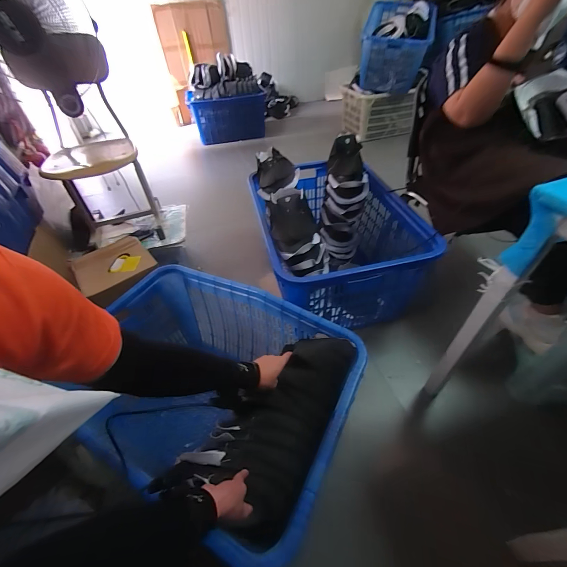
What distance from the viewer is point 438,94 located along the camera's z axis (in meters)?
1.01

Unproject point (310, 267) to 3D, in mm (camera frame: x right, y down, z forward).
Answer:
(95, -56, 1018)

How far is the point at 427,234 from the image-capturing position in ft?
3.38

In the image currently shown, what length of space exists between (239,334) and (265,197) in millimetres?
621

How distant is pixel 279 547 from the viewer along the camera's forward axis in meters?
0.47

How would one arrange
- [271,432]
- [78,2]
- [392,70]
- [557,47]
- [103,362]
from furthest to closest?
1. [392,70]
2. [78,2]
3. [557,47]
4. [271,432]
5. [103,362]

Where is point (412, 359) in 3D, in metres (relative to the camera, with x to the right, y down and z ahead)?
(0.494, 0.293, 1.102)

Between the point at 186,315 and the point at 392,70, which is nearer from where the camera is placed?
the point at 186,315

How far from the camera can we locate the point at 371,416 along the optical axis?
1.06 metres

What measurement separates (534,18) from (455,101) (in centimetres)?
22.8

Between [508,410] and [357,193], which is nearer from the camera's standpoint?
[508,410]

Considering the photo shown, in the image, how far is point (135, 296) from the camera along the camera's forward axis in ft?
3.13

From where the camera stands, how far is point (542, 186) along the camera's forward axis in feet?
1.64

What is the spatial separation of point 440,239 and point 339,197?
20.94 inches

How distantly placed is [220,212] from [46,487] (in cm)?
164.1

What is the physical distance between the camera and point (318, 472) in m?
0.55

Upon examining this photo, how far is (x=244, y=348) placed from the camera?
1098mm

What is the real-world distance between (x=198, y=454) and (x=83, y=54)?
4.817 ft

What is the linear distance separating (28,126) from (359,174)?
7.470 ft

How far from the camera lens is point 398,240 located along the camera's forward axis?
126.4cm

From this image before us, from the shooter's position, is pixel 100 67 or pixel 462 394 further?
pixel 100 67

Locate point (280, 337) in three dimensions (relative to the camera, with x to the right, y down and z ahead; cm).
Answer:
(-0.8, 17.9, 95.3)

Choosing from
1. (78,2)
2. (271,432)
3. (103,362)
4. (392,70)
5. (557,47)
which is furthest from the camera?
(392,70)
